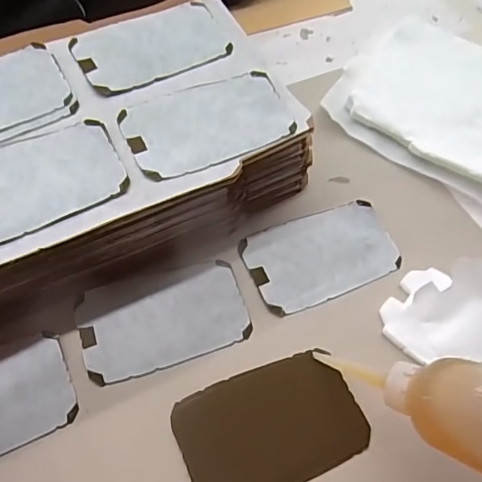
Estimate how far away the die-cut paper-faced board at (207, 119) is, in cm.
35.3
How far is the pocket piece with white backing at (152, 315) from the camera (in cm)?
35.1
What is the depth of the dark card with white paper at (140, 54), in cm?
39.0
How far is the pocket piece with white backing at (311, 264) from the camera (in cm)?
38.4
